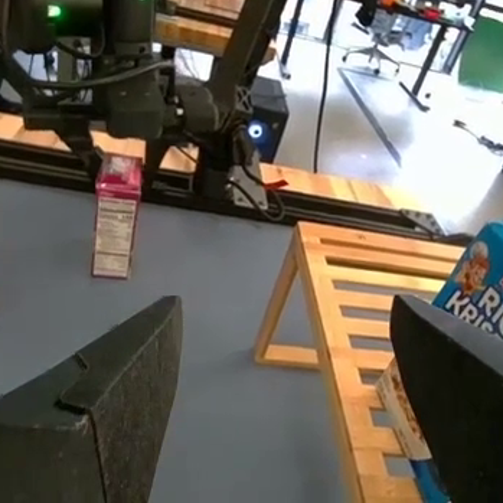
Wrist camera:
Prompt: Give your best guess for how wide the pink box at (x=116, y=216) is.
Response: I'd estimate 4 cm.

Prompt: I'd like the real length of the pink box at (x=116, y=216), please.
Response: Probably 13 cm.

